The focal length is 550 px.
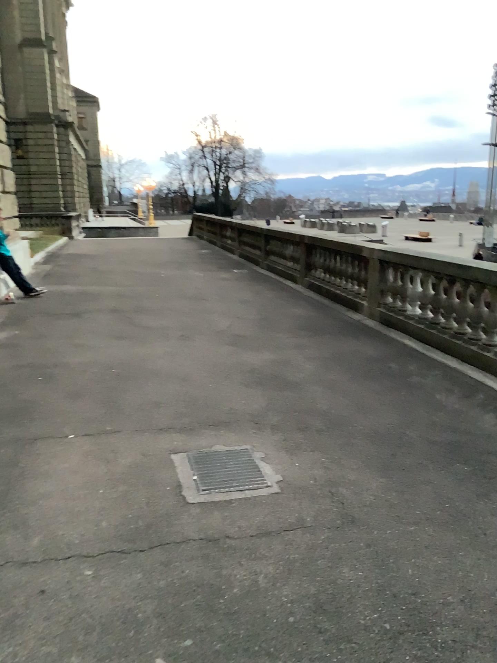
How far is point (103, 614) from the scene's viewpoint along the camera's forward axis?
90.2 inches

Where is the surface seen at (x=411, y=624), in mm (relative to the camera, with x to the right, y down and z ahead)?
(683, 1247, 2291)

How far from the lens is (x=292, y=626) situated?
2258mm

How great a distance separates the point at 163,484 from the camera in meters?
3.31

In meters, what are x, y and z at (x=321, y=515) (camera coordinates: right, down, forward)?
(0.40, 1.05, 3.03)

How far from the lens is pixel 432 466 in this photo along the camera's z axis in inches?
143

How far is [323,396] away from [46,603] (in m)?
2.96

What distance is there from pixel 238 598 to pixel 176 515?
0.71 metres

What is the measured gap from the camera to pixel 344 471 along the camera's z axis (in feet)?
11.6

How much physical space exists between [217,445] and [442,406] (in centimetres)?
205

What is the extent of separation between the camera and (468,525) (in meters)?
2.98

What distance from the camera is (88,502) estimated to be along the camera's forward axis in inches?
122

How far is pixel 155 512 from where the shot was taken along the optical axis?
3.01 metres

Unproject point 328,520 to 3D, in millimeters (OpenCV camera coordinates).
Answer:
(441, 1064, 2986)

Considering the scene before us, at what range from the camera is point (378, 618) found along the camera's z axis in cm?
231

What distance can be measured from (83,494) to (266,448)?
4.19ft
